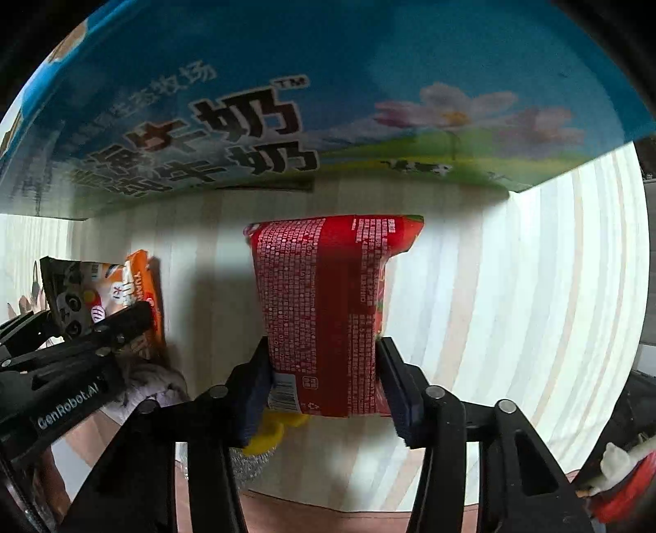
Operator: Distance of the pale wooden table located at (512, 287) from the lens? [centimeters] Just the number. If it isn't there, say 'N/A'.
Robot: 10.6
Operator: The point at (404, 329): less than 30 centimetres from camera? Reply YES or NO.
Robot: YES
Operator: What's the distance to the red packet located at (323, 287) from the camera position? [centimeters] Just the number. If it isn't there, say 'N/A'.
Robot: 8.8
